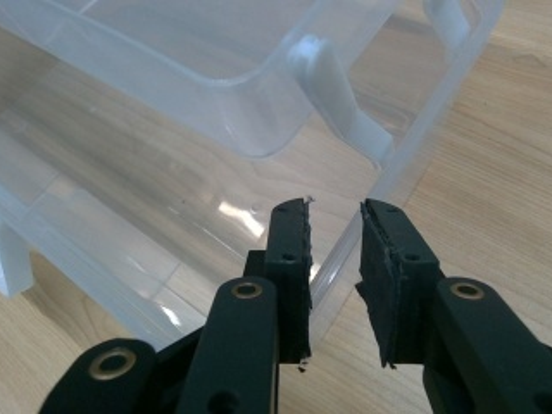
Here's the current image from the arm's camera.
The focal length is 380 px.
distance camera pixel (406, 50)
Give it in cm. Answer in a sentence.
Seen from the camera, pixel (406, 50) lies at a depth of 26.7 cm.
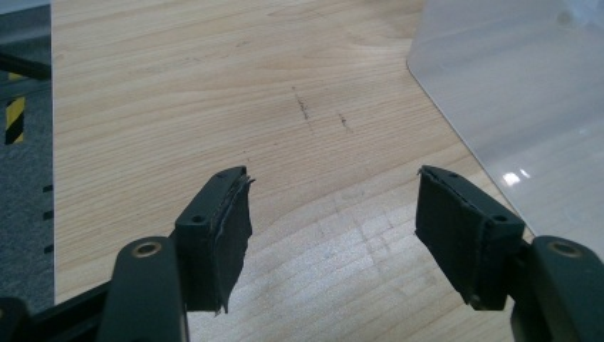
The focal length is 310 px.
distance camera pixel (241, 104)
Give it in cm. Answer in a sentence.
Seen from the camera, pixel (241, 104) lies at a depth of 20.2 cm.
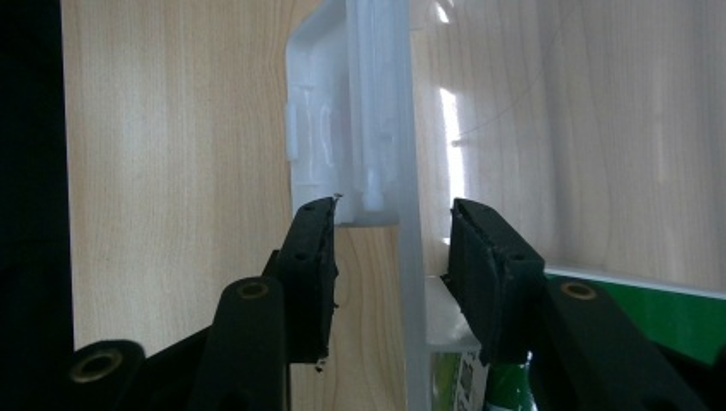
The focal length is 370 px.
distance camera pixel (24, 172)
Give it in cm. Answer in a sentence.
Seen from the camera, pixel (24, 172) lies at a depth of 20.8 cm.
